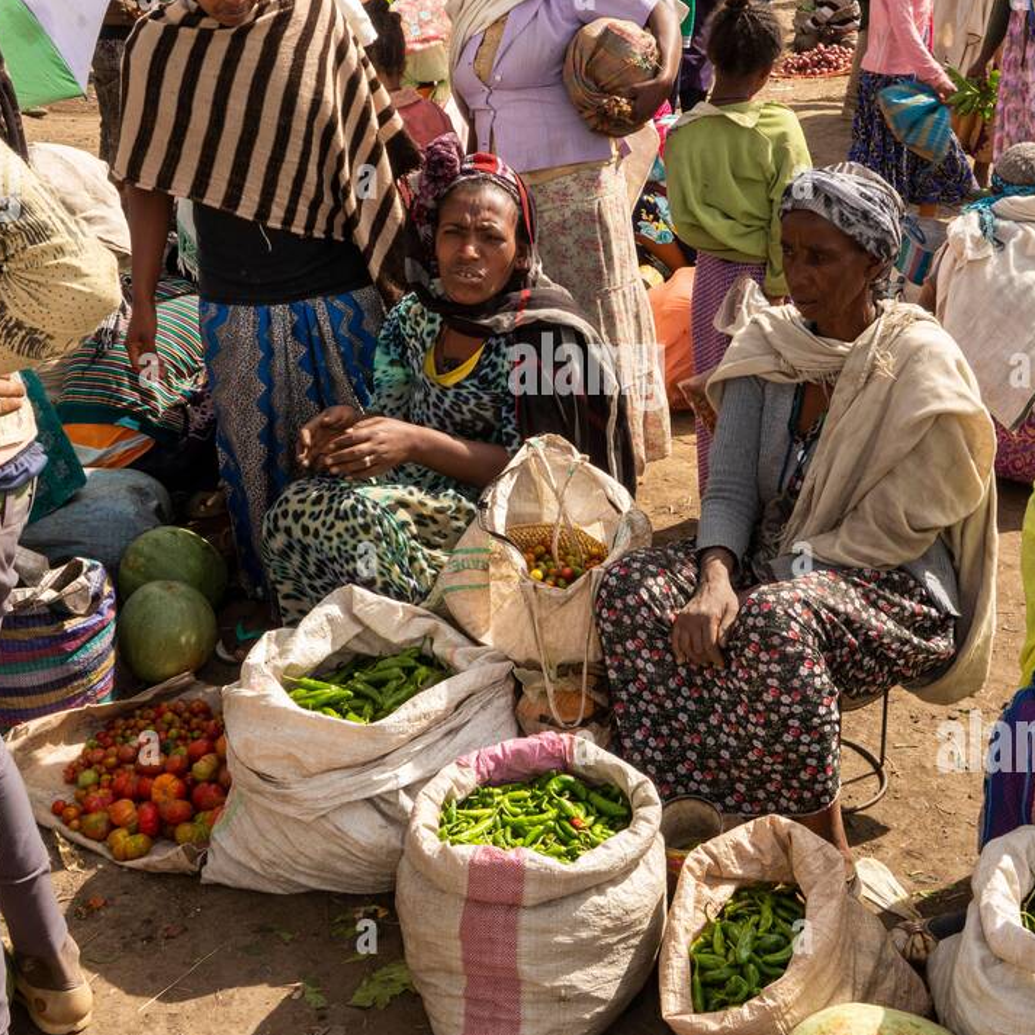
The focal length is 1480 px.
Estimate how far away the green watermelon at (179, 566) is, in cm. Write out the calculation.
Edges: (118, 569), (227, 569)
Actual span ≈ 30.9 cm
Span in pixels = 227 − 118 = 109 px
Distance from the camera = focal length × actual span ÷ span in pixels = 1480 × 30.9 ÷ 109 = 419.6 cm
